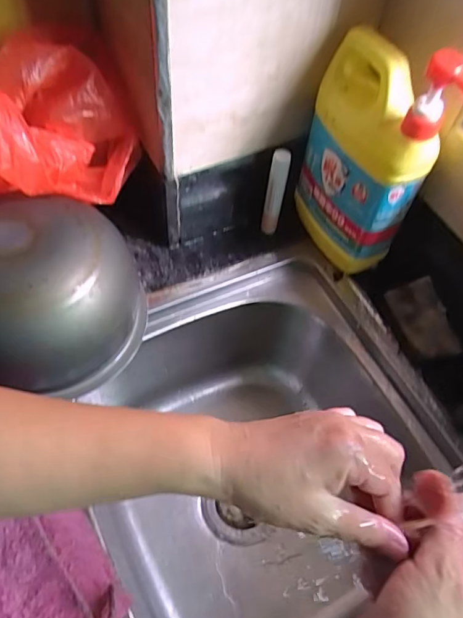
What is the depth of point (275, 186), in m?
0.596
